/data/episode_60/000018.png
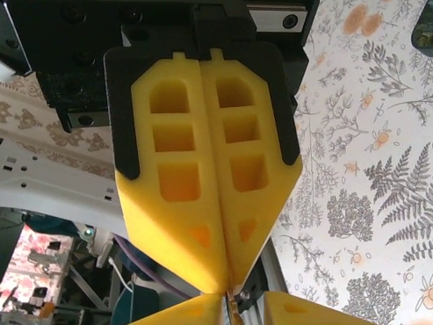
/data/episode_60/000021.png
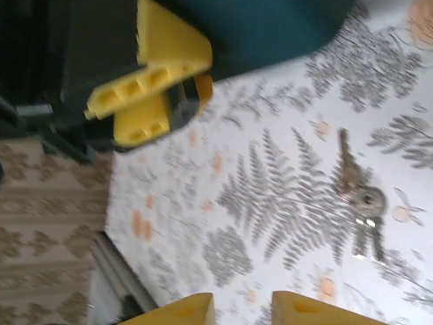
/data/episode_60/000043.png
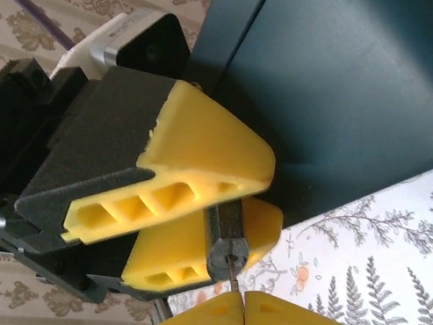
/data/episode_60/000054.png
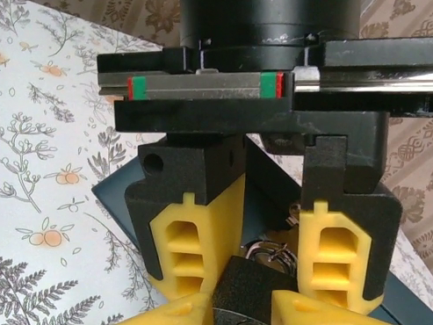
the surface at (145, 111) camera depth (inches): 3.6
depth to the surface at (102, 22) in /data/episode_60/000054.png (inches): 21.8
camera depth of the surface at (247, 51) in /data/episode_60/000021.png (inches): 7.0
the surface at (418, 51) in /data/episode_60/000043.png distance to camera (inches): 2.7
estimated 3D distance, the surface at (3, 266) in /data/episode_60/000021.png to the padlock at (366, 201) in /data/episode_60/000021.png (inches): 25.4
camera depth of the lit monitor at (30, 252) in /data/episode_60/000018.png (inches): 138.9
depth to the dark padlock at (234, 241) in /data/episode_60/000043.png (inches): 4.0
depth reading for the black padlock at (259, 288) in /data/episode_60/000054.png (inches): 4.2
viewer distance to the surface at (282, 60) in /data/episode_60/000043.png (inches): 3.6
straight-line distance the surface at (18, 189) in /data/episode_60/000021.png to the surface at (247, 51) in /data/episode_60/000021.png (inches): 22.3
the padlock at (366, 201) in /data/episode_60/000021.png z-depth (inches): 7.4
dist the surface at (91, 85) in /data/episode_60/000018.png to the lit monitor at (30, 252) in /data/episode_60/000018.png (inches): 156.5
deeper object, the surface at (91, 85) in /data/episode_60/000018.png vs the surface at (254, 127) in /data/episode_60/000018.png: surface at (91, 85) in /data/episode_60/000018.png
